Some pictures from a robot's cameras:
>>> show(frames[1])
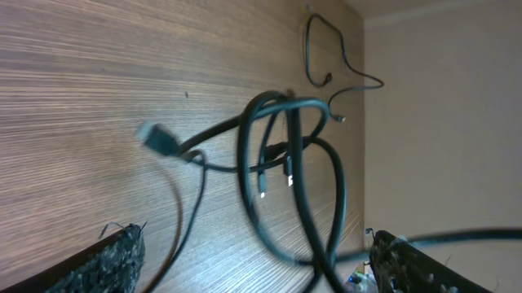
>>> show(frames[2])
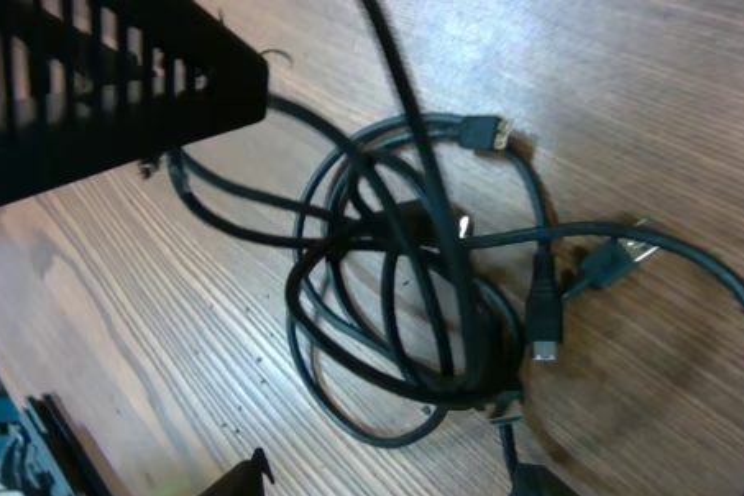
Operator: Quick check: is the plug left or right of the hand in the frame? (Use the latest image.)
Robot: Right.
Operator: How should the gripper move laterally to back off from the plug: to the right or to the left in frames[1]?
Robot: Right.
